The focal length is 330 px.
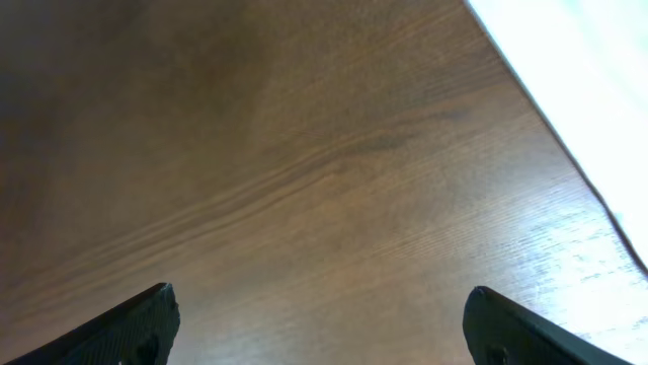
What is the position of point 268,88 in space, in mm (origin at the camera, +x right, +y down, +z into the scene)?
(-42, -74, 262)

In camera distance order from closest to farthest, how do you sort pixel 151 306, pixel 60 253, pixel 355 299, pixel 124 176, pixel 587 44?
1. pixel 151 306
2. pixel 587 44
3. pixel 355 299
4. pixel 124 176
5. pixel 60 253

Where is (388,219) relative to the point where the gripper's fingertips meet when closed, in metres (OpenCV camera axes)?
(0.054, -0.005, 0.167)

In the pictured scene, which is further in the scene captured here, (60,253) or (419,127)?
(60,253)

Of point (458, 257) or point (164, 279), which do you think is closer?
point (458, 257)

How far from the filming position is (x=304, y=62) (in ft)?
0.830

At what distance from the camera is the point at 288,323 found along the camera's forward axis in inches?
11.56

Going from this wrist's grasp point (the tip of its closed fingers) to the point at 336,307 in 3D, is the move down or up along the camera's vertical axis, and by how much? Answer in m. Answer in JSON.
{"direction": "down", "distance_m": 0.074}

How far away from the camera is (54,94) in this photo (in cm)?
29.8

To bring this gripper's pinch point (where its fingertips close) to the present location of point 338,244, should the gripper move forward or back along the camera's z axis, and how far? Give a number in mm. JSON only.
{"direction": "forward", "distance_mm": 178}

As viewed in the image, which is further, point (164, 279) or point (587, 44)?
point (164, 279)

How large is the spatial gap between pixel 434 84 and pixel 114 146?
27.9 cm

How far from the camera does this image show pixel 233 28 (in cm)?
25.9

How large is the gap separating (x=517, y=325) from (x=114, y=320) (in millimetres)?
86

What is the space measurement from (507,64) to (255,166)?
0.666ft

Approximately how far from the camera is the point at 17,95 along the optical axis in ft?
1.003

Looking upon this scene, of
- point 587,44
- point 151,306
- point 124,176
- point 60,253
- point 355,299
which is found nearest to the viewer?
point 151,306

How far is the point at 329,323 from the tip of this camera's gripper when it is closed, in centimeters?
21.1

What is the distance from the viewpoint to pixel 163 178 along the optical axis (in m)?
0.292

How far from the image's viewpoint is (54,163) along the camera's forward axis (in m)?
0.311

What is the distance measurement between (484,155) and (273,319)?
0.224 meters

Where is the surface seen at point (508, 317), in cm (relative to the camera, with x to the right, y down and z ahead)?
(4.3, 3.1, 7.4)

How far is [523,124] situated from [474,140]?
0.035 metres

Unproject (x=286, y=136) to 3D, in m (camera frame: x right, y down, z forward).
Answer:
(-0.028, -0.036, 0.265)

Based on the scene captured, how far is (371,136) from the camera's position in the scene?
253 millimetres

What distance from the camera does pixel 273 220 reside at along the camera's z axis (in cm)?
27.9

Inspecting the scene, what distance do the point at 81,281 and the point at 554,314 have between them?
1.404 ft
